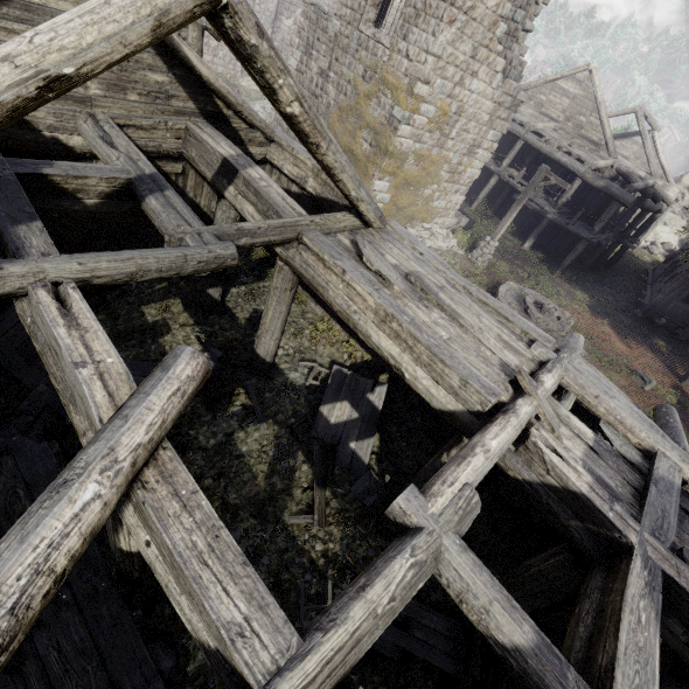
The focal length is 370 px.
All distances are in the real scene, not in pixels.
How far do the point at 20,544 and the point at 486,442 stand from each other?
4.28 metres

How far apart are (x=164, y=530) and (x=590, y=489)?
4.80 metres

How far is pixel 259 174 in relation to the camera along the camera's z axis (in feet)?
25.4

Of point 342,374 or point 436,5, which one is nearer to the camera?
point 342,374

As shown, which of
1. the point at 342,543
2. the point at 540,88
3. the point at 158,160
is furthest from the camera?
the point at 540,88

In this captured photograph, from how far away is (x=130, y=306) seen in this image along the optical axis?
10363 mm

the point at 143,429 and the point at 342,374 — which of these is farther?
the point at 342,374

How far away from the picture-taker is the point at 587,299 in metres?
19.4

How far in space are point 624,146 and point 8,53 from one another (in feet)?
133

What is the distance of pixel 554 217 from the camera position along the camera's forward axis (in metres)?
20.2

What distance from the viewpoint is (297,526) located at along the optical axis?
25.1ft

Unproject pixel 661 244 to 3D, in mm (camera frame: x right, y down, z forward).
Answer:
(27878, -8797, 32575)

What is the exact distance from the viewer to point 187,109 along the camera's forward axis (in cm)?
842

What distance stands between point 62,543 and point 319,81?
61.0ft

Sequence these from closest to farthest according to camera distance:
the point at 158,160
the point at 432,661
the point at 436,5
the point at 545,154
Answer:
the point at 432,661
the point at 158,160
the point at 436,5
the point at 545,154

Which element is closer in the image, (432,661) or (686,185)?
(432,661)

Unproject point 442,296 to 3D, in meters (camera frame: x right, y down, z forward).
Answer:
(1.79, -0.89, 6.85)

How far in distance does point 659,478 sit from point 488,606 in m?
3.88

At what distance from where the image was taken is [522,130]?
838 inches

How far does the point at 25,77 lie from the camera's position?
9.91ft

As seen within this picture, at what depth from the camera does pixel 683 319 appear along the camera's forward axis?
64.9 feet

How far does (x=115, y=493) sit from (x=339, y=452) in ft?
21.0

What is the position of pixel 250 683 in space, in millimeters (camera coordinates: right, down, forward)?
(-601, 2163, 2423)
